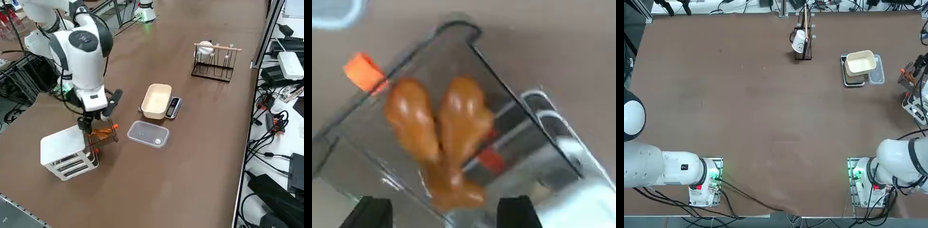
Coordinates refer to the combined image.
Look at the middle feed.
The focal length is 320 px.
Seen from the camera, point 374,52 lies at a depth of 0.30 metres.
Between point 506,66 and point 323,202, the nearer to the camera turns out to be point 506,66.
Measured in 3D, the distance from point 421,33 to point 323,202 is 0.24 metres.
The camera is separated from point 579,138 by 0.35 metres.
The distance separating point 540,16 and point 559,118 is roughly 0.10 metres.
